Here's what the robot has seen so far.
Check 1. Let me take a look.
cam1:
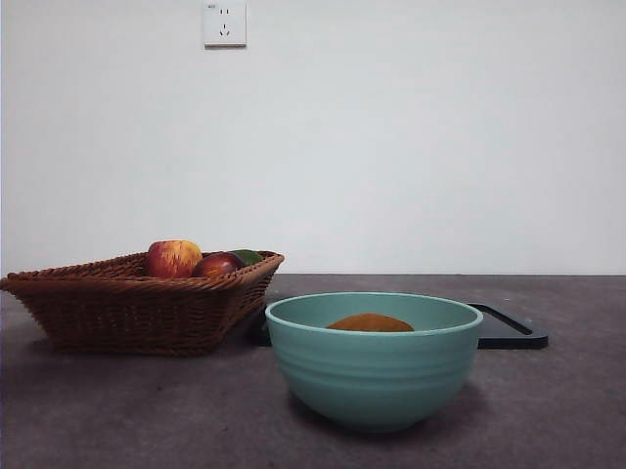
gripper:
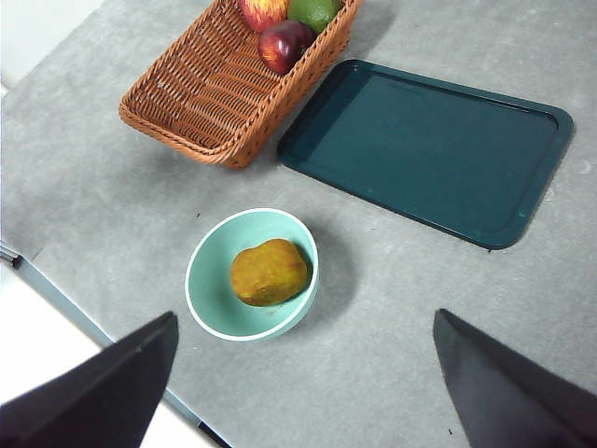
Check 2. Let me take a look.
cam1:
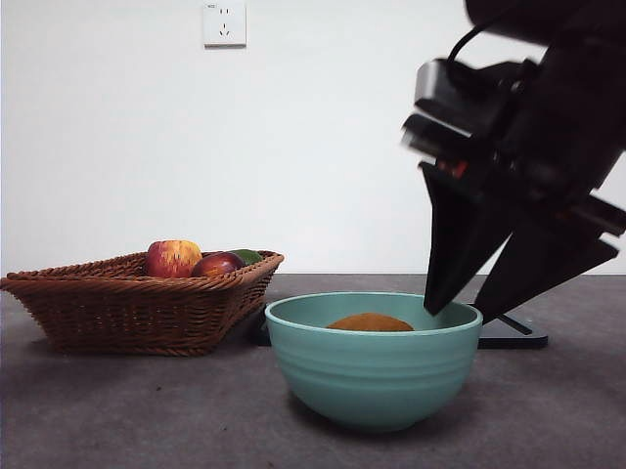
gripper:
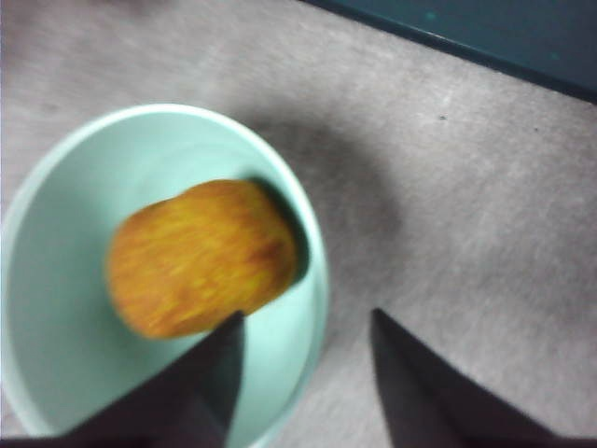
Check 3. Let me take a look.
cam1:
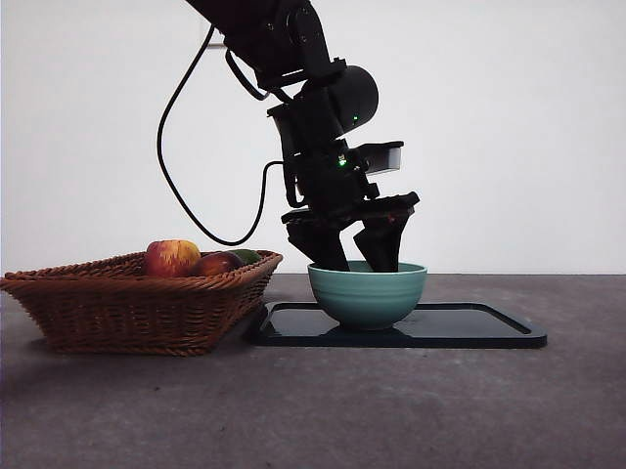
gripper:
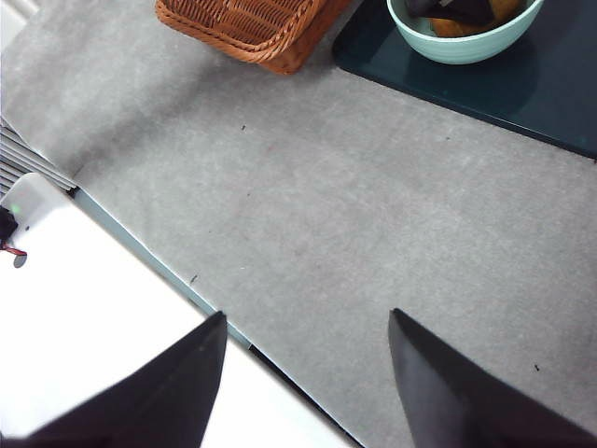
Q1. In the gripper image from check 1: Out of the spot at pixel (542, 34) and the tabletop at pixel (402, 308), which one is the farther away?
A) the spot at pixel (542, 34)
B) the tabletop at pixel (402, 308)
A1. A

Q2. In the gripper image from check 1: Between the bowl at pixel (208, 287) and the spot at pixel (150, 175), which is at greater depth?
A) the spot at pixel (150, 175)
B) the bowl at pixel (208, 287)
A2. A

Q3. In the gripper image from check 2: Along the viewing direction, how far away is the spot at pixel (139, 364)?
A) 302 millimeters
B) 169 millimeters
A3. B

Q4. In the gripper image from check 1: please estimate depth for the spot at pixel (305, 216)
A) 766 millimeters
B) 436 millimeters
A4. B

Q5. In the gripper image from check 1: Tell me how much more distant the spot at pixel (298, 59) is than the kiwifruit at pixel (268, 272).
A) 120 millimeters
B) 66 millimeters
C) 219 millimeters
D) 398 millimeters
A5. A

